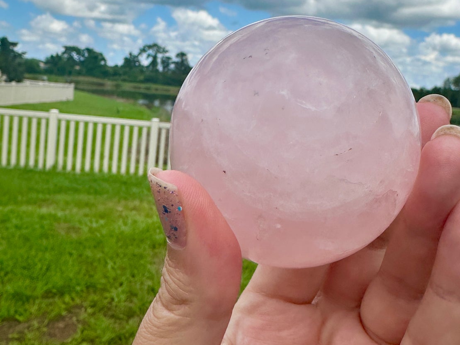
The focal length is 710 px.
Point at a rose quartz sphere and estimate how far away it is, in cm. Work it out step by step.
Pixel: (300, 139)
Edges: (225, 38), (371, 239)
Span in the image = √((371 - 225)² + (239 - 38)²) = 248 px
Physical span ≈ 6.6 cm
Depth = focal length · physical span / span in the image = 710 · 6.6 / 248 = 18.9 cm
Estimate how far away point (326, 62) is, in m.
0.190
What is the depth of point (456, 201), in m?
0.209
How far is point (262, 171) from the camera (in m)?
0.182
